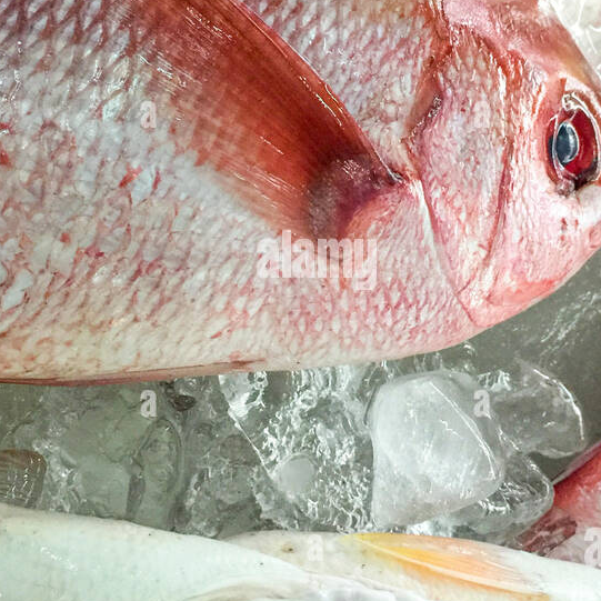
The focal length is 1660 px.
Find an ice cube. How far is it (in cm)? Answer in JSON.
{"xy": [432, 447], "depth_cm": 35.7}
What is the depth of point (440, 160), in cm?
30.9
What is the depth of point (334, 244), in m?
0.305
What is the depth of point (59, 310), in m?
0.299
